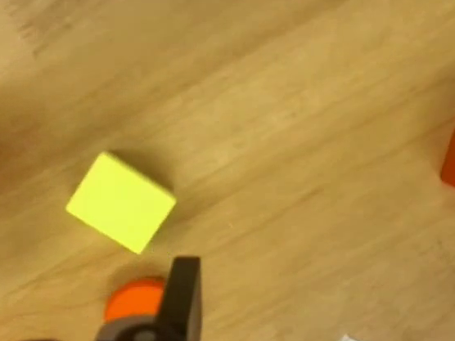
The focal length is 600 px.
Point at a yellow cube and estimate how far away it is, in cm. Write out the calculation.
Pixel: (119, 203)
Opposite edges: (83, 179), (158, 226)
Apparent span = √((158 - 83)² + (226 - 179)²) = 89 px
True span ≈ 3.4 cm
Depth = focal length × true span / apparent span = 600 × 3.4 / 89 = 22.9 cm
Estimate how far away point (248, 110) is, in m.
0.25
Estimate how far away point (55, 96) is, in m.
0.25
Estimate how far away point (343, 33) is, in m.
0.25
